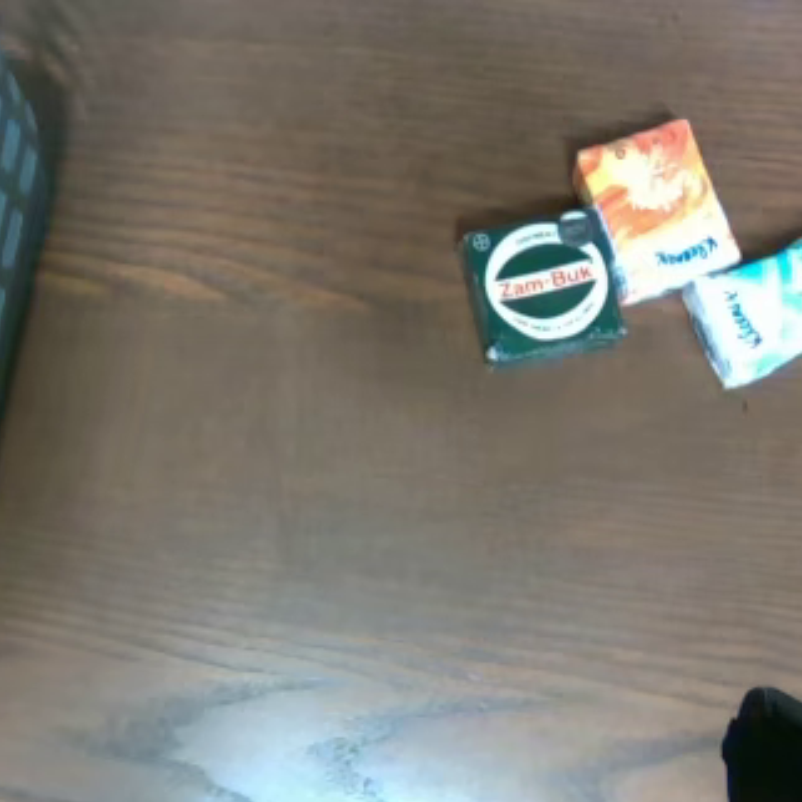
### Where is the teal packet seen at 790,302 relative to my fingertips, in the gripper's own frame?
203mm to the right, 25mm down, 276mm forward

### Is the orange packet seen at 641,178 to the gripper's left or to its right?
Right

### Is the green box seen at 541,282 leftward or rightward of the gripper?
Right

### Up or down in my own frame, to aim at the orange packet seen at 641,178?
Up

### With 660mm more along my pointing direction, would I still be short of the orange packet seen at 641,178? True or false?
False

